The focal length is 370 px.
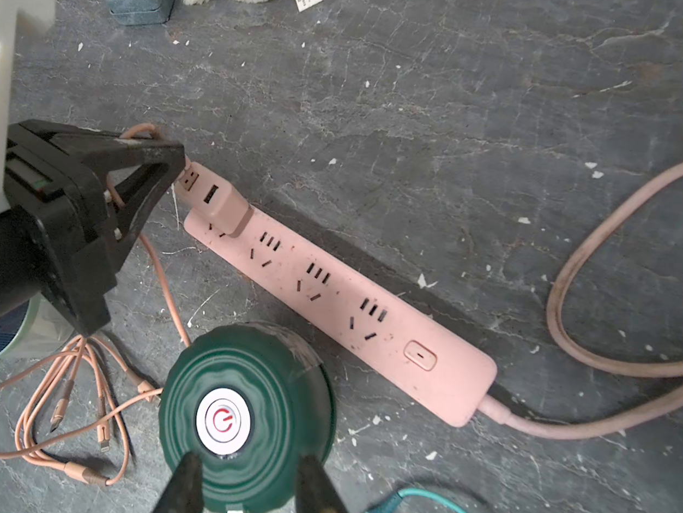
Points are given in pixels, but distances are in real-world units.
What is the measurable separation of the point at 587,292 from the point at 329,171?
18.4 centimetres

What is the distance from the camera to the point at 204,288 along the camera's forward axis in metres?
0.284

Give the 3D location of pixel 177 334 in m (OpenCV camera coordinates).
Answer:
(-0.134, 0.059, 0.277)

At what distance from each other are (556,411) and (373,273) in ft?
0.427

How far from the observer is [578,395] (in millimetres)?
259

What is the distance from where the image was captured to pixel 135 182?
17.7 cm

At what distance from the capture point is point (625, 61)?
309 millimetres

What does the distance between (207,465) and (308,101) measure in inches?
10.65

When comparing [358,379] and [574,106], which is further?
[574,106]

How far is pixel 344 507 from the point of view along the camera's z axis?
0.249 ft

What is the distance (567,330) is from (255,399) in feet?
0.676

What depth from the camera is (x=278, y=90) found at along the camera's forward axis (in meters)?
0.323

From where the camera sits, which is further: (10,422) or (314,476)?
(10,422)

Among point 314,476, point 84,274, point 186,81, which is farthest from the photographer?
point 186,81

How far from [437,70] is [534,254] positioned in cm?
15.0

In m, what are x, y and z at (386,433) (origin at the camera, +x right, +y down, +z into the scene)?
(0.026, 0.109, 0.257)

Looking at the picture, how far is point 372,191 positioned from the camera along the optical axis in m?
0.297

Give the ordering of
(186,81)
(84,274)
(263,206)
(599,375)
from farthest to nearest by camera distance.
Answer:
1. (186,81)
2. (263,206)
3. (599,375)
4. (84,274)

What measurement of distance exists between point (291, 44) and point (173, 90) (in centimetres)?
12.0

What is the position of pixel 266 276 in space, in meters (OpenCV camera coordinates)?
(-0.056, 0.014, 0.257)

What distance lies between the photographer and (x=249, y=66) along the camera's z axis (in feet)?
1.087

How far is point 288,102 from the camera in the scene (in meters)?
0.320

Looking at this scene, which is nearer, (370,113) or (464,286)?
(464,286)
